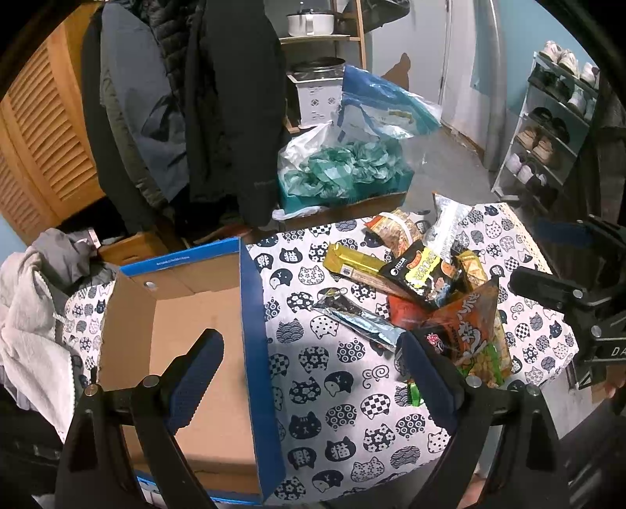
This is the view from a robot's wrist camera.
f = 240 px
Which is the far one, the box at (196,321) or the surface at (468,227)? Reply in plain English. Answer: Comparing the box at (196,321) with the surface at (468,227), the object at greater depth is the surface at (468,227).
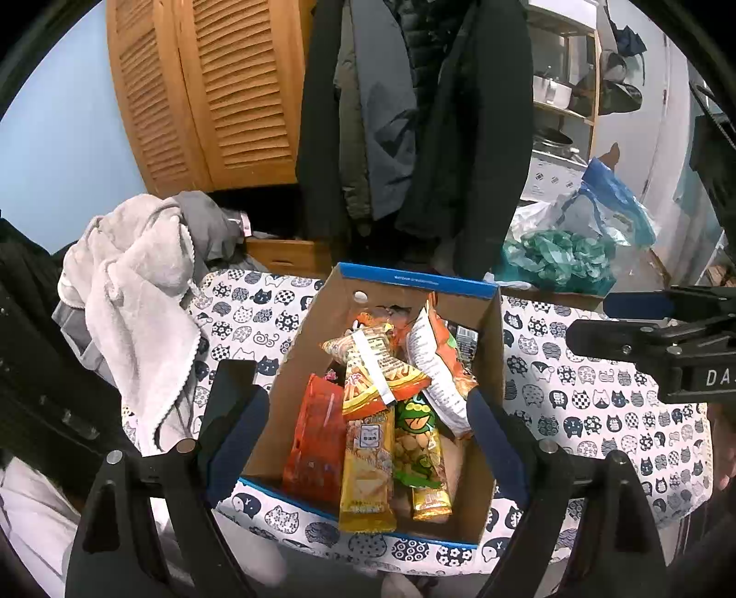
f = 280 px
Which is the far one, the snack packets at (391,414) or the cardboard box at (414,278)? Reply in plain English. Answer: Comparing the snack packets at (391,414) with the cardboard box at (414,278), the object at greater depth is the cardboard box.
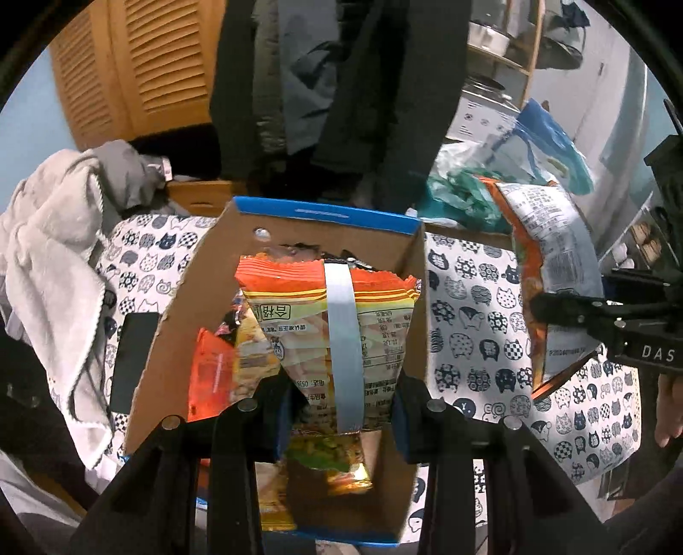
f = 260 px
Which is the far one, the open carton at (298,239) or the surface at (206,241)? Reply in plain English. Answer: Comparing the open carton at (298,239) with the surface at (206,241), the object at greater depth is the open carton at (298,239).
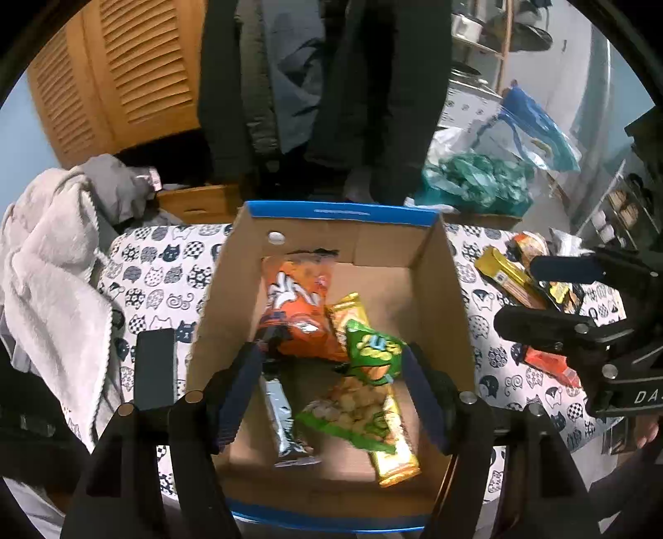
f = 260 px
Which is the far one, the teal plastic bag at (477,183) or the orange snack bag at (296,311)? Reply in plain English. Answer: Comparing the teal plastic bag at (477,183) with the orange snack bag at (296,311), the object at greater depth is the teal plastic bag.
